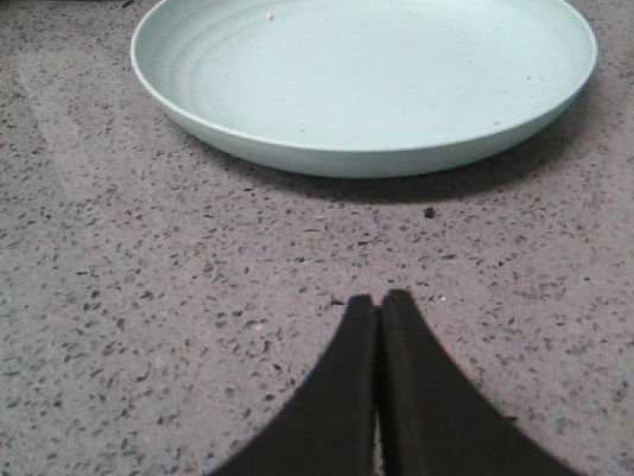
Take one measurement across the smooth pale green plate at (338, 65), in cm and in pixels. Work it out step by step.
True span ≈ 18.4 cm
Opposite edges: (133, 65), (593, 65)
Span in pixels = 593 − 133 = 460 px
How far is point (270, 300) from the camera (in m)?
0.173
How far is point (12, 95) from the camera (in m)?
0.262
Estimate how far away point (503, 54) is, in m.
0.294
